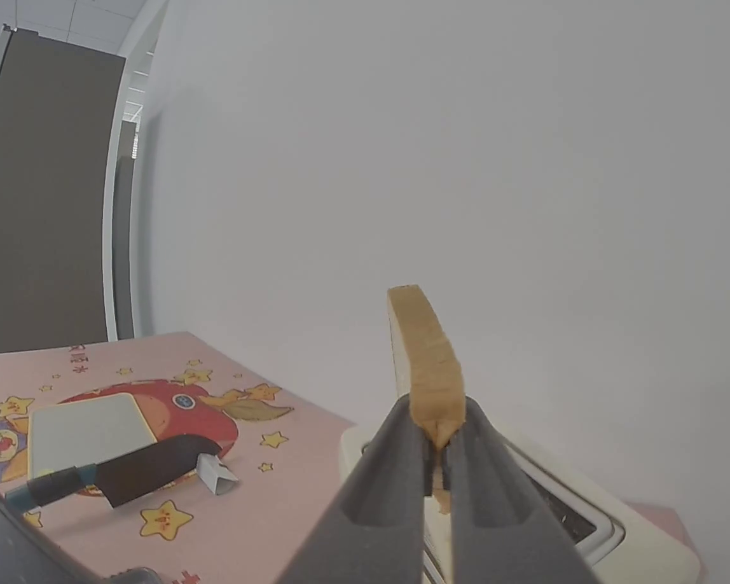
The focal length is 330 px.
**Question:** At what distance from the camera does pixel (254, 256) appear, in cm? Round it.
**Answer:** 64 centimetres

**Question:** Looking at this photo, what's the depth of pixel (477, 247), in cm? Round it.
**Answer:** 35 centimetres

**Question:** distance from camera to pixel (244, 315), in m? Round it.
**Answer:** 0.68 metres

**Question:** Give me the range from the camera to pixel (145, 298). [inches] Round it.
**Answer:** 46 inches

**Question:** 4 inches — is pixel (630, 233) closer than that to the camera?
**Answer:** No

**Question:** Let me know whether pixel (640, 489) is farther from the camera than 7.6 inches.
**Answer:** Yes

